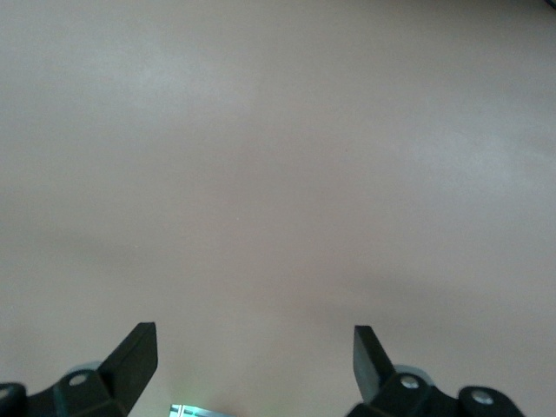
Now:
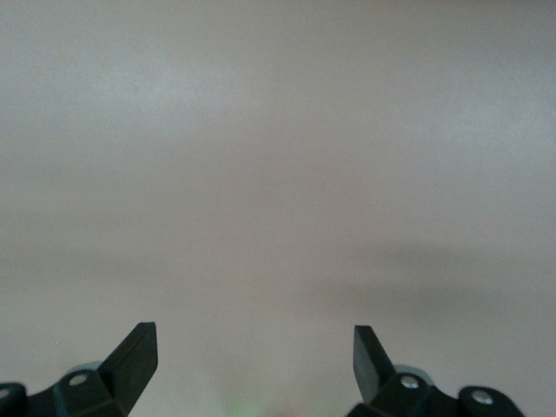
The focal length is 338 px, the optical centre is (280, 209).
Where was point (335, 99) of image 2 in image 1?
[316, 105]
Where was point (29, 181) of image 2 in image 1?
[8, 143]
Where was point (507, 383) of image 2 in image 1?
hidden
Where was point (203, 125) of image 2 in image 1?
[188, 112]
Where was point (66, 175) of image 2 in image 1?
[46, 143]
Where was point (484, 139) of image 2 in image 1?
[448, 162]
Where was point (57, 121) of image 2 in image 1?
[45, 88]
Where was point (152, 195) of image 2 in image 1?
[129, 172]
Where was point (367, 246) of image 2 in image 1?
[329, 248]
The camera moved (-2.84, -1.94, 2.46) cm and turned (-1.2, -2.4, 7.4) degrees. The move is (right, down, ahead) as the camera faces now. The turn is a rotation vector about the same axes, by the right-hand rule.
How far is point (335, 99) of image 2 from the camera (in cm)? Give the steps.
Match in image 1: (316, 105)
Lens distortion: small
With the camera's turn undone = (316, 105) rotated by (1.2, 2.4, -7.4) degrees = (316, 92)
Disparity in x = 316 - 335 = -19 px
Pixels from centre = 316 - 280 = 36 px
Depth = (focal length * move right - pixels from centre * move ahead) / disparity = (338 * (-2.84) - 36 * 2.46) / (-19) = (-959.92 - 88.56) / (-19) = -1048.48 / (-19) = 55.2 cm
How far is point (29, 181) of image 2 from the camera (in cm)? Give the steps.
Match in image 1: (8, 143)
Lens distortion: small
With the camera's turn undone = (8, 143) rotated by (1.2, 2.4, -7.4) degrees = (23, 172)
Disparity in y = 172 - 181 = -9 px, too small to triangulate
Depth: about 59.0 cm
